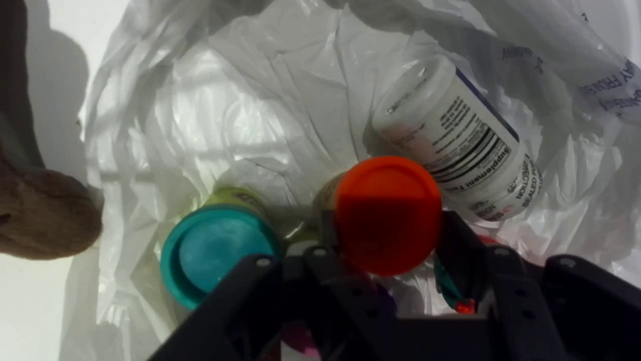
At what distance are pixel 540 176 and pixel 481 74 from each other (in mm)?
61

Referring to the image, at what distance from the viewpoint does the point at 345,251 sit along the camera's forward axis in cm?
15.8

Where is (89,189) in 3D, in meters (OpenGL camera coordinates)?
(-0.108, -0.003, -0.170)

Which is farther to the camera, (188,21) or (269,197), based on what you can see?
(269,197)

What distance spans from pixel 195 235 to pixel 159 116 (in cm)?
6.6

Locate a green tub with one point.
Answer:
(215, 250)

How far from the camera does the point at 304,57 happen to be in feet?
0.602

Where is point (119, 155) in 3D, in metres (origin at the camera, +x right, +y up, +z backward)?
(-0.090, 0.012, -0.163)

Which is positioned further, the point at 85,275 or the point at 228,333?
the point at 85,275

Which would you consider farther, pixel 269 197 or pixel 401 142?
pixel 269 197

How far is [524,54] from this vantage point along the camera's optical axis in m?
0.187

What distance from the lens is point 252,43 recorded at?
7.02 inches

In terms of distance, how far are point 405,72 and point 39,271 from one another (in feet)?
0.737

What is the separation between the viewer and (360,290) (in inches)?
3.82

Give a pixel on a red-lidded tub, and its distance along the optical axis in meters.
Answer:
(388, 200), 0.157 meters

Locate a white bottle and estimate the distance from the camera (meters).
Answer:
(455,140), 0.162 meters

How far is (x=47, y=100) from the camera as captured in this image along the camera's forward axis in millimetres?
177

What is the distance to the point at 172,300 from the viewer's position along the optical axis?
0.628 ft

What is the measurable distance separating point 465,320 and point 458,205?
0.121m

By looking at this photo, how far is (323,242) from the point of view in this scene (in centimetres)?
13.4
